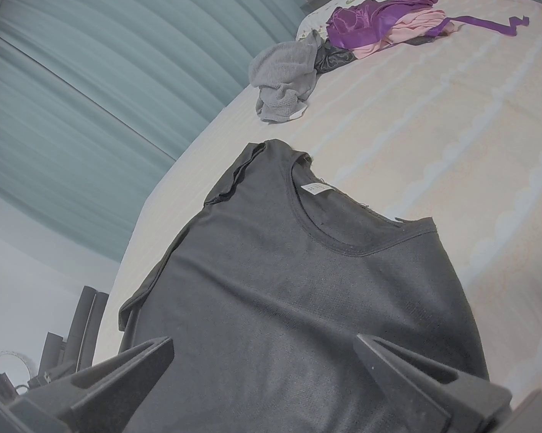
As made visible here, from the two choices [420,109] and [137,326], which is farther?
[137,326]

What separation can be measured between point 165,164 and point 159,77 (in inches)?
27.24

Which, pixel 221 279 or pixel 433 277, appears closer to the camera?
pixel 433 277

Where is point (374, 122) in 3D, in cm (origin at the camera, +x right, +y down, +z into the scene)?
(13.0, -12.0, 22.8)

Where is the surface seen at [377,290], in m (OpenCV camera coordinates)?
(0.077, 0.050, 0.126)

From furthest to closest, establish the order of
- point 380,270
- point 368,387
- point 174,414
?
point 174,414 > point 380,270 > point 368,387

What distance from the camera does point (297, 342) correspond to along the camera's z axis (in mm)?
138

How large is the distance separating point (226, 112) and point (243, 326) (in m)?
1.067

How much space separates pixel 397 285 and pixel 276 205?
0.165m

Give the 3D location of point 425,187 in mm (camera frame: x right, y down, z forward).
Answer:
(132, -28, 147)

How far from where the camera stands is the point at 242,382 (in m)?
0.140

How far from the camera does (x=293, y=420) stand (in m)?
0.097

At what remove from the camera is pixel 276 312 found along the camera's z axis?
0.546 ft

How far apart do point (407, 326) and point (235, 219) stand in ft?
0.833

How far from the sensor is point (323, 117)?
1.011 feet

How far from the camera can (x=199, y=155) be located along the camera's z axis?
77.2 centimetres

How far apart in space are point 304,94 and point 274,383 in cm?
48.9

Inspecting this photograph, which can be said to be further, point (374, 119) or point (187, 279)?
point (187, 279)

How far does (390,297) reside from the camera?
4.57 inches

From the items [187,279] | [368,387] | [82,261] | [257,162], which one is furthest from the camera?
[82,261]

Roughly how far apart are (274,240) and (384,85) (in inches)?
11.42

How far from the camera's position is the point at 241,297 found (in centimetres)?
20.2

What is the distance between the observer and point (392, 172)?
176mm
